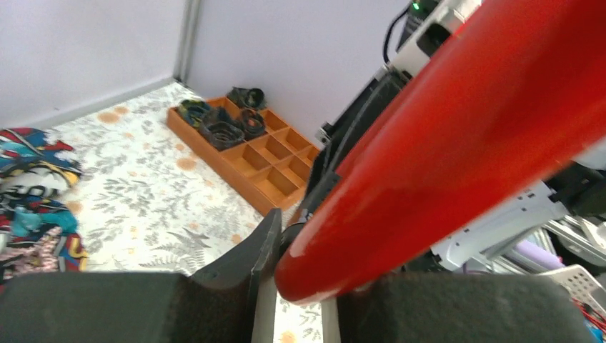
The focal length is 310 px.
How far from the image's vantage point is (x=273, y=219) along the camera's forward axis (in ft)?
0.405

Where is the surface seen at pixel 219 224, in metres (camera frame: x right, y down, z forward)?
(-0.162, 0.094, 0.583)

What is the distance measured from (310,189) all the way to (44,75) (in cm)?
60.7

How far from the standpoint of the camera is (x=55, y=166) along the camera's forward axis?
470 millimetres

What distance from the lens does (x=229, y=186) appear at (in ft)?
2.165

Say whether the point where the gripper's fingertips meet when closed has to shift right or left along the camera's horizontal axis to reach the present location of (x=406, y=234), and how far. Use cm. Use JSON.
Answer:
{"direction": "right", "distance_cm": 2.2}

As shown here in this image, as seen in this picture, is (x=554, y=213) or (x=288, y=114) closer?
(x=554, y=213)

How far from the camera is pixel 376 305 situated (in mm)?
38

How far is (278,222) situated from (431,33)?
142 millimetres

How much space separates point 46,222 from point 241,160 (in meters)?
0.387

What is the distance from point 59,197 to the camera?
19.49 inches

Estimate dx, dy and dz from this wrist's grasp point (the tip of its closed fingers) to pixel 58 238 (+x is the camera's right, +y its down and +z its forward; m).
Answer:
(-0.328, 0.066, 0.258)

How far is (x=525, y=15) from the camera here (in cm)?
4.3

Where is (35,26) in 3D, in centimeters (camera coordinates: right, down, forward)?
(-44.6, -24.6, 50.5)

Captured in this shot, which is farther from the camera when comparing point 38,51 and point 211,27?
point 211,27

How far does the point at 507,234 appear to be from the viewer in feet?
1.535

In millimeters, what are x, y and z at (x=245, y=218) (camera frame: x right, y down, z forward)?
(-119, 87, 618)

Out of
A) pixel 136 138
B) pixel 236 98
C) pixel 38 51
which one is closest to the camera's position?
pixel 38 51

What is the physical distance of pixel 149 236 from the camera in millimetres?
510

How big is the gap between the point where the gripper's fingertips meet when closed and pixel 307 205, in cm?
6.7

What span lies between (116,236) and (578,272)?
3.690 feet

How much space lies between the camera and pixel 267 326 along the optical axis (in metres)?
0.080

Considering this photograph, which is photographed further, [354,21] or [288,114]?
[288,114]

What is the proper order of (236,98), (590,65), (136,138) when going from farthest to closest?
(236,98) > (136,138) > (590,65)

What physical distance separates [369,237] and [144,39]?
843mm

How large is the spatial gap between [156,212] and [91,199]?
0.105 meters

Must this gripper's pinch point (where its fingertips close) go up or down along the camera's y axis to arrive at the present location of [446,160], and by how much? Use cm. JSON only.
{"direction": "up", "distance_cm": 2.1}
